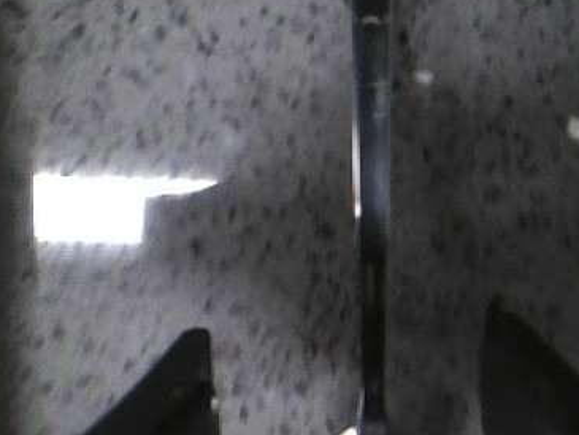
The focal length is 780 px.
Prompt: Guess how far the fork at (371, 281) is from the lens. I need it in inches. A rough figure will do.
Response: 6

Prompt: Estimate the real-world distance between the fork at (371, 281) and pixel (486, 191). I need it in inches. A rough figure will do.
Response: 1

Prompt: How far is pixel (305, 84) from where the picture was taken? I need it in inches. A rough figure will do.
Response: 6

